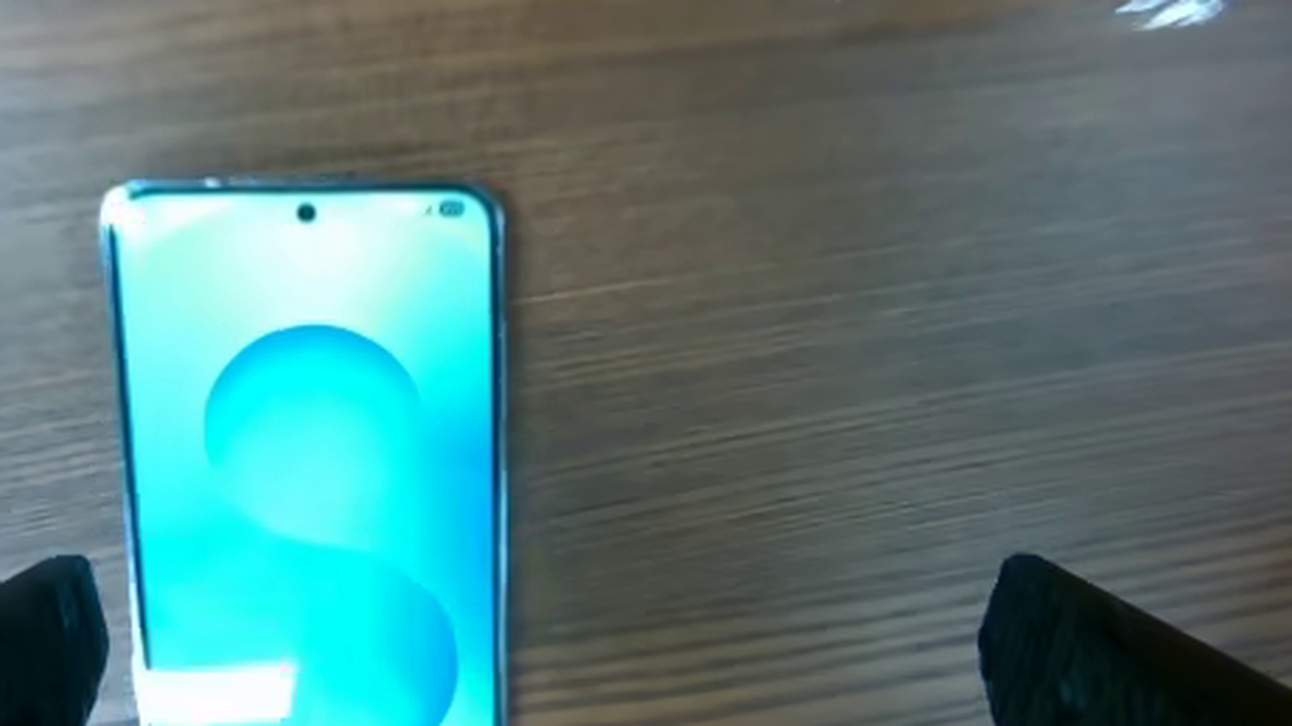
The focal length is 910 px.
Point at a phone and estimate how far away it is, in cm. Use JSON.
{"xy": [309, 295], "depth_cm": 16.5}
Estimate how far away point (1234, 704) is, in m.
0.063
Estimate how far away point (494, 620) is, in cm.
18.4
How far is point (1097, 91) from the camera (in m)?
0.192
